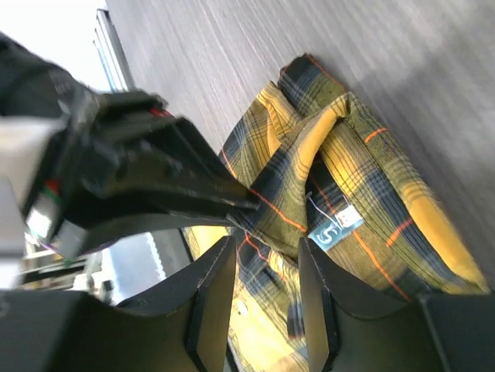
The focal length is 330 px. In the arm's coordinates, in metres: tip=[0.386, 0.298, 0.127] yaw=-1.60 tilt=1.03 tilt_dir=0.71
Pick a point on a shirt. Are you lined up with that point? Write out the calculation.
Shirt: at (372, 187)
Spot straight below the gripper: (364, 217)
Error right in the image ~ 0.004 m
Error up in the image ~ 0.019 m
Image right, in the arm's axes = (cos(yaw), sin(yaw)) = (cos(-1.60), sin(-1.60)) = (-0.029, -1.000)
Image up, in the arm's axes = (-sin(yaw), cos(yaw)) = (1.000, -0.029)
Move = error right * image right + error up * image up = 0.004 * (-0.029, -1.000) + 0.019 * (1.000, -0.029) = (0.019, -0.005) m
New position = tip + move = (0.386, 0.298) + (0.019, -0.005) = (0.405, 0.293) m
Distance to move = sqrt(0.019**2 + (-0.005)**2) = 0.01965 m
Lined up (within 0.02 m)? 0.01965 < 0.02, so yes
